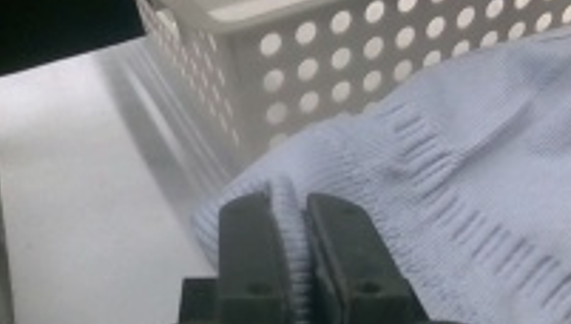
Query: Quick one: depth of the surface at [12, 123]? Use inches. Just the number.
Result: 13.7
Query: Which is at less depth: the surface at [217, 143] or the surface at [78, 285]?
Result: surface at [78, 285]
Query: What's the distance from my viewpoint to the surface at [279, 92]? Use inches. Just the number.
Result: 9.9
